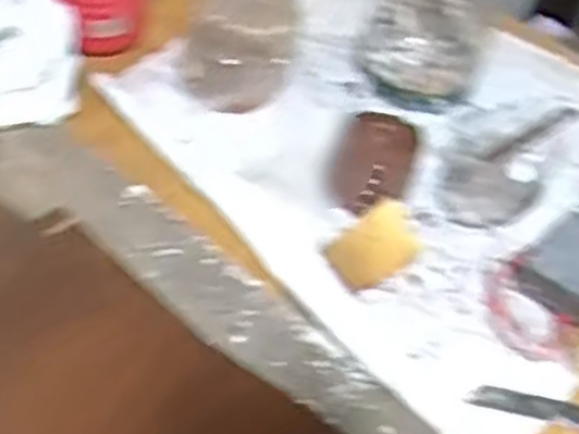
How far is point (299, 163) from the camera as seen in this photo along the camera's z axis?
65.5 cm

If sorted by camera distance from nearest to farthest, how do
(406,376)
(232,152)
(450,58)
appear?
(406,376)
(232,152)
(450,58)

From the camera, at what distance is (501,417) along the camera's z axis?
1.766ft

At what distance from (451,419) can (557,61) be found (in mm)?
420

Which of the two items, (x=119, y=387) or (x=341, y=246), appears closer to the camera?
(x=119, y=387)

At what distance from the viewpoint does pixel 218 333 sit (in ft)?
1.759

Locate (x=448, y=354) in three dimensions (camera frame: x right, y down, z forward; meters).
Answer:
(0.101, 0.089, 0.566)

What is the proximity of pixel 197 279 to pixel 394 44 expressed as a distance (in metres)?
0.275

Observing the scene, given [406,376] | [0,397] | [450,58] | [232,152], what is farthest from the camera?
[450,58]

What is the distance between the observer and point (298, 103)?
2.290ft

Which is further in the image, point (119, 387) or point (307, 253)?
point (307, 253)

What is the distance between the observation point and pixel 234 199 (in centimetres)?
62.3

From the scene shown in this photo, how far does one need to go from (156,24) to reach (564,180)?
14.26 inches

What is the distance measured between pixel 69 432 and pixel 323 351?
17.1 centimetres

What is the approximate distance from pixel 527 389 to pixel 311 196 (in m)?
0.198

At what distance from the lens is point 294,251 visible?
60.0cm

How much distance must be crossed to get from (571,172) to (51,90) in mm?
408

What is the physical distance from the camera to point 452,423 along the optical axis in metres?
0.528

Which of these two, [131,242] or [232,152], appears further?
[232,152]

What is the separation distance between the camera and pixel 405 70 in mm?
717

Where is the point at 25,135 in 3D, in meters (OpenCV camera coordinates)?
(-0.197, -0.062, 0.625)

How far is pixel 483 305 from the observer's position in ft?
1.943

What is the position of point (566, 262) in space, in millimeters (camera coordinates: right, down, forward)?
(182, 31, 599)
